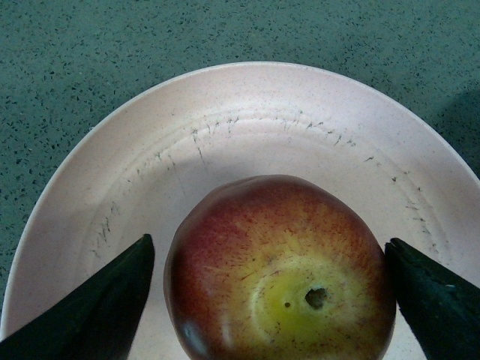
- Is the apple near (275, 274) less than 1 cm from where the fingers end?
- No
